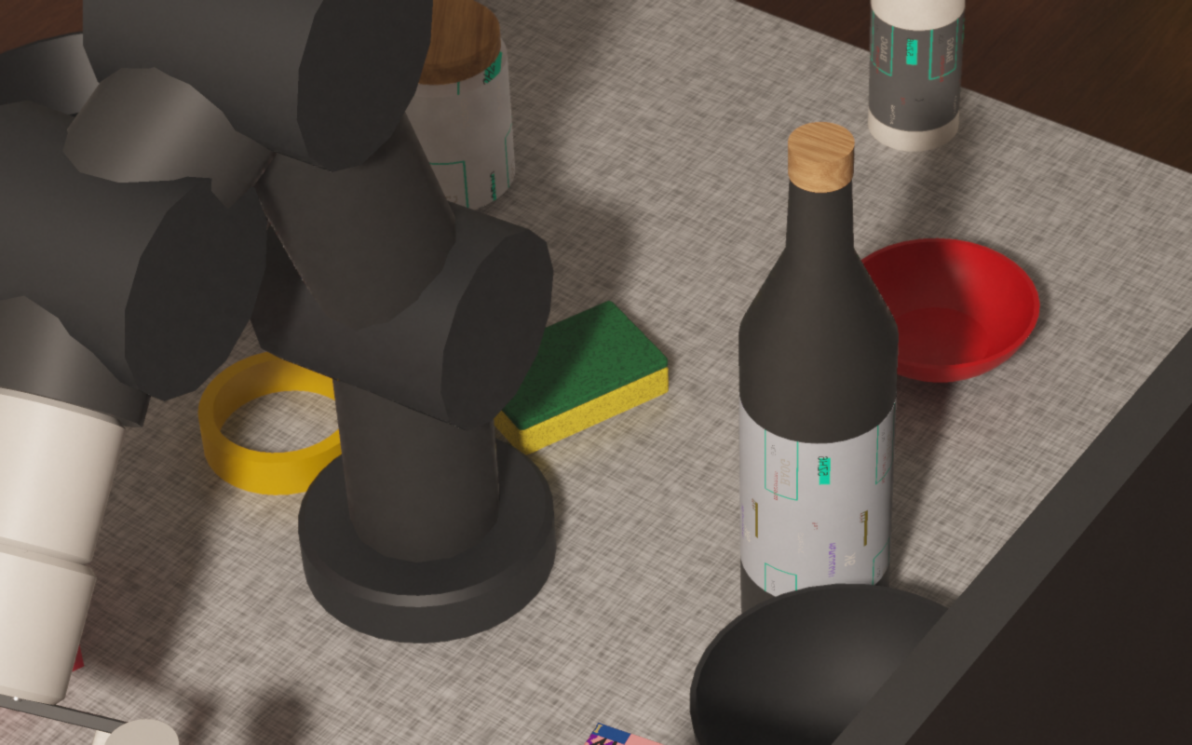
Where along the depth axis is the bottle seen at (817, 394), counting from the camera, in feet? Use a full sentence.
The bottle seen at (817, 394) has a depth from the camera of 4.7 ft.

Depth of the sponge seen at (583, 378) from the viewer, in feet? Use a full sentence.
The distance between the lens and the sponge seen at (583, 378) is 5.5 ft.

Say the depth of the bowl seen at (954, 306). (in feet) Use a full sentence.
The camera is separated from the bowl seen at (954, 306) by 5.7 ft.

Which is the far one, the spot at (150, 159) or the spot at (731, 654)? Use a full sentence.
Of the spot at (150, 159) and the spot at (731, 654), the more remote from the camera is the spot at (731, 654).

Check which of the spot at (389, 656) and the spot at (33, 83) is farther from the camera. Use a full sentence.
For the spot at (389, 656) versus the spot at (33, 83), the deeper object is the spot at (33, 83).

Find out if the spot at (332, 546) is farther than 3 ft from the camera
yes

Distance of the spot at (10, 136) from the lens, in feet? Use a full sentence.
The spot at (10, 136) has a depth from the camera of 4.3 ft.

